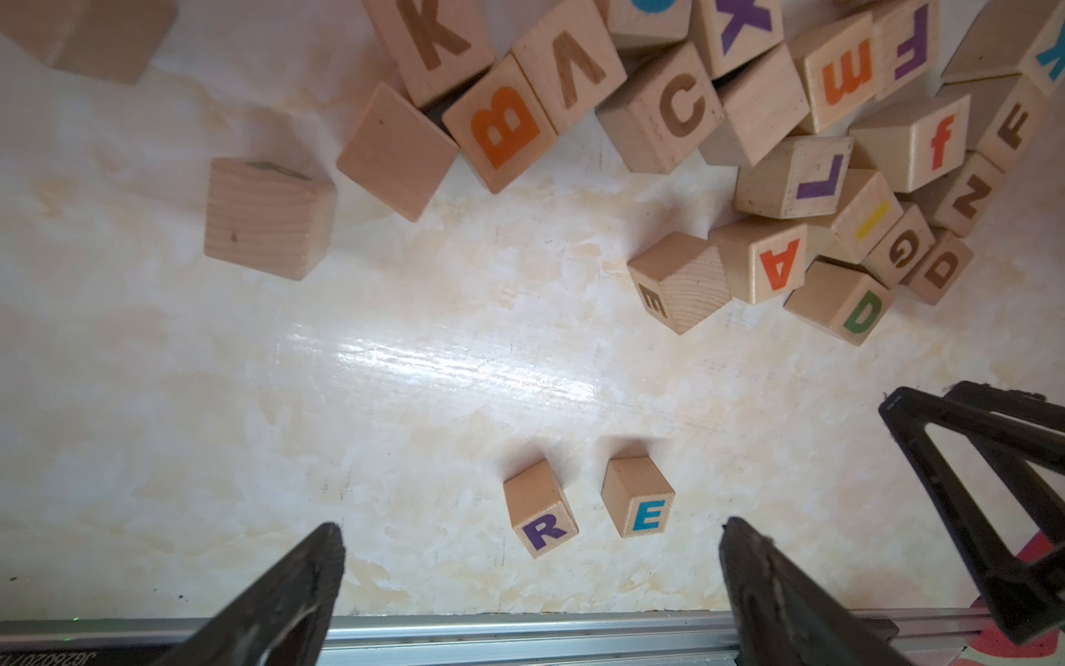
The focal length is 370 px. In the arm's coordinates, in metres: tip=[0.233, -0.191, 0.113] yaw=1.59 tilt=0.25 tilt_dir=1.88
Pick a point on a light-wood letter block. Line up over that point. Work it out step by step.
Light-wood letter block: at (541, 516)
Going straight down, the gripper lands at: (479, 355)
Error right in the image: about 0.025 m
Error up in the image: about -0.076 m
Image right, in the arm's axes = (cos(yaw), sin(yaw)) = (cos(1.59), sin(1.59)) = (-0.019, 1.000)
Image up, in the arm's axes = (-sin(yaw), cos(yaw)) = (-1.000, -0.019)
Move = error right * image right + error up * image up = 0.025 * (-0.019, 1.000) + (-0.076) * (-1.000, -0.019) = (0.076, 0.026) m
Goal = tip + move = (0.233, -0.191) + (0.076, 0.026) = (0.309, -0.165) m
Distance to move = sqrt(0.076^2 + 0.026^2) = 0.080 m
Already lined up (within 0.02 m)? 0.080 >= 0.02, so no
